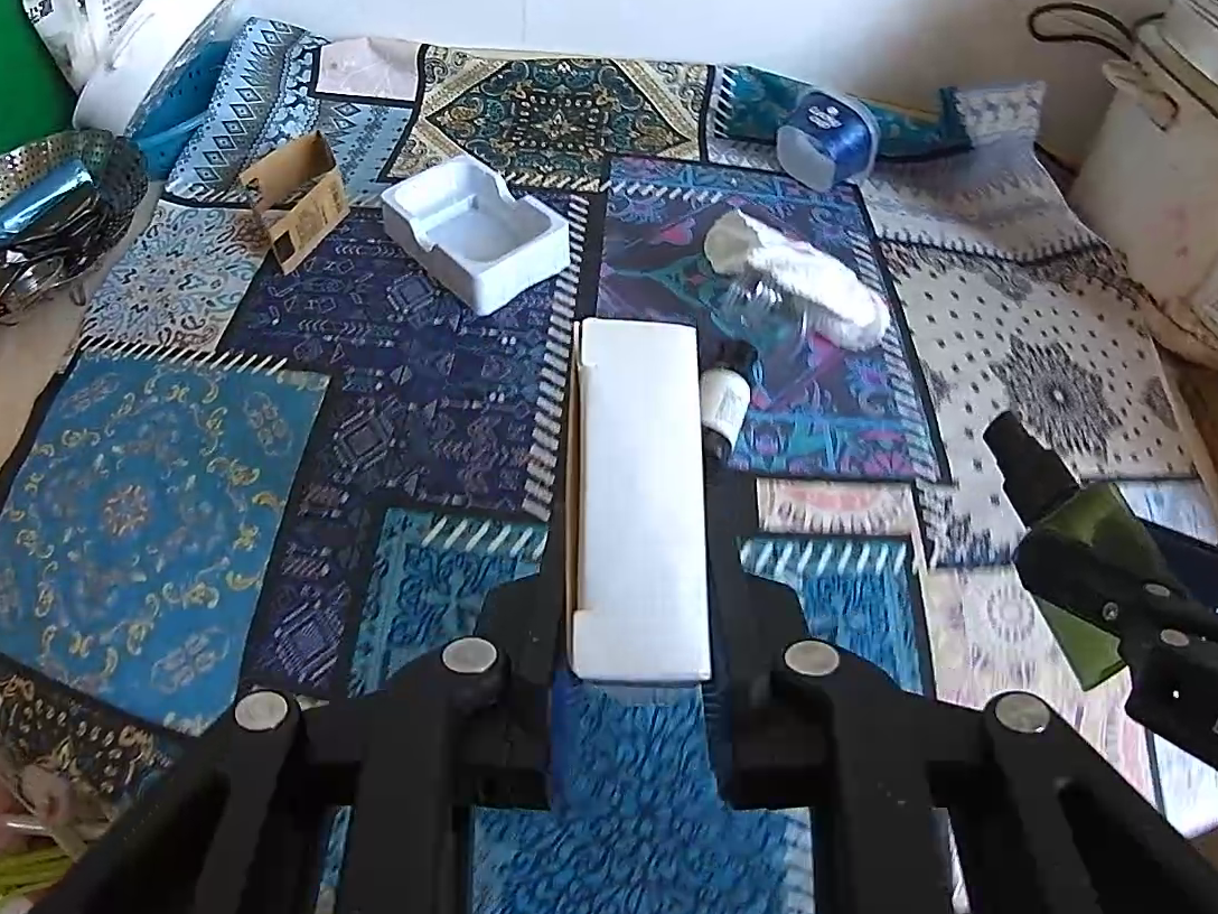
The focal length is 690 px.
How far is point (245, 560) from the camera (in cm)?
26.7
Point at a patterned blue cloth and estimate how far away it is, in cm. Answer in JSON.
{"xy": [129, 543], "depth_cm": 25.8}
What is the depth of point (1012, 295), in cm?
45.7
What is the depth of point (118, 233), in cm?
33.4
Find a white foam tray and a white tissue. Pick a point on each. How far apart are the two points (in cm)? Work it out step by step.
White foam tray: at (484, 240), depth ≈ 42.5 cm
White tissue: at (844, 311), depth ≈ 34.6 cm
Difference across the image ≈ 21.1 cm
Depth difference = 42.5 - 34.6 = 7.9 cm
Distance = √(difference across the image² + depth difference²) = √(21.1² + 7.9²) = 22.5 cm
